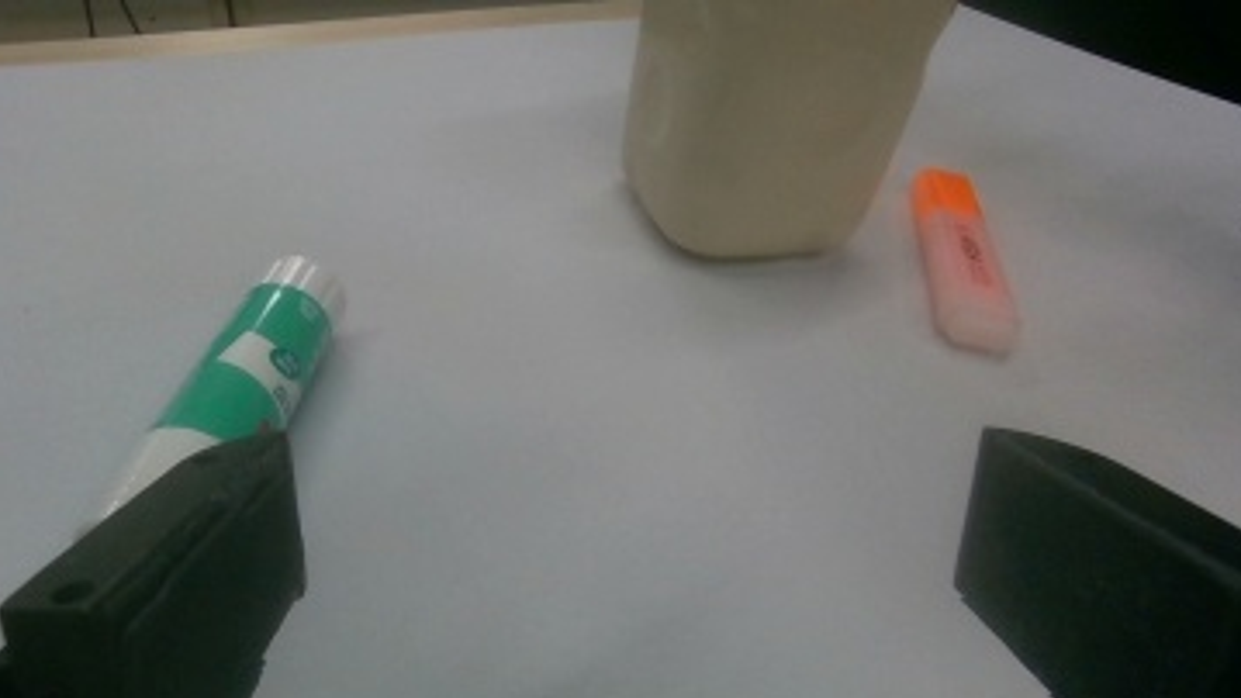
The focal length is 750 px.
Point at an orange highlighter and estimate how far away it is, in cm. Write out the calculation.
Pixel: (976, 319)
Edge pixels: (927, 269), (995, 256)
Size in the image = √((995 − 927)² + (269 − 256)²) = 69 px
Real size ≈ 2.5 cm
Depth = focal length × real size ÷ size in the image = 750 × 2.5 ÷ 69 = 27.2 cm
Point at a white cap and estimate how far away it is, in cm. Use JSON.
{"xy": [295, 271], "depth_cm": 20.8}
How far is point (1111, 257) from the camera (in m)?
0.32
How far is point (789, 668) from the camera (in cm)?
16.3
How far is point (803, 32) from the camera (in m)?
0.21
